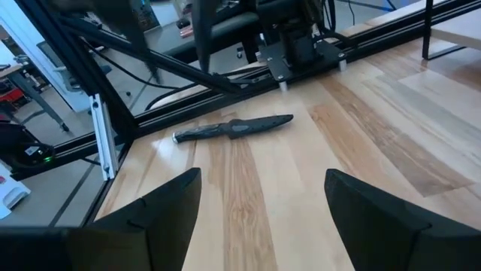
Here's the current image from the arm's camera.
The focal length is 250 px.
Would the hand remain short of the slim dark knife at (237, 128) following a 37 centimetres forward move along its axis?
No.
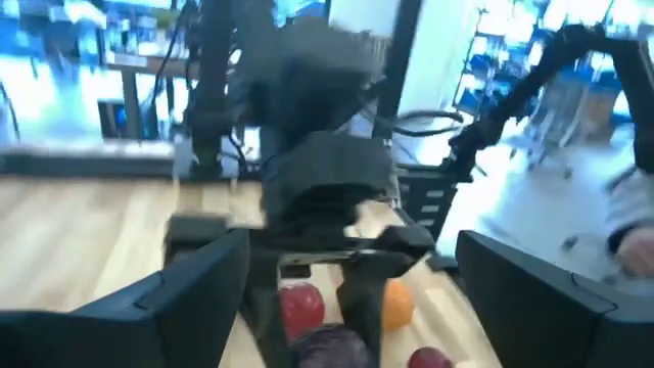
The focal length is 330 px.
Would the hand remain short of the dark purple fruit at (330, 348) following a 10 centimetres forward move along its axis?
No.
